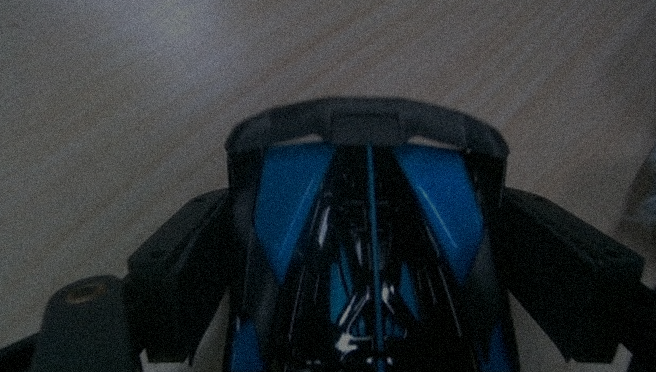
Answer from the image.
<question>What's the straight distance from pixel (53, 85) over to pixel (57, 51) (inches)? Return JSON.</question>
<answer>{"answer_in": 0.7}</answer>
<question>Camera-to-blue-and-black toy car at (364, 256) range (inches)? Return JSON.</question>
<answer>{"answer_in": 2.9}</answer>
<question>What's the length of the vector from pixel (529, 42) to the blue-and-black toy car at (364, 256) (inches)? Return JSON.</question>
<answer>{"answer_in": 5.3}</answer>
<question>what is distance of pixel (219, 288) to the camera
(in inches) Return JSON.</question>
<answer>{"answer_in": 3.2}</answer>
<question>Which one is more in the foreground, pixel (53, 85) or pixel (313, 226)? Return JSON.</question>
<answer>{"answer": "pixel (313, 226)"}</answer>
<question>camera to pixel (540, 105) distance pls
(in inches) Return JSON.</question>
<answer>{"answer_in": 5.3}</answer>
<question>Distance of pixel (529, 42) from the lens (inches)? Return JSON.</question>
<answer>{"answer_in": 5.9}</answer>
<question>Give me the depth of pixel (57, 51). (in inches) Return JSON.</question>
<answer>{"answer_in": 5.5}</answer>
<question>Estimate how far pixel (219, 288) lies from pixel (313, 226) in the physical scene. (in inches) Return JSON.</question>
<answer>{"answer_in": 1.1}</answer>
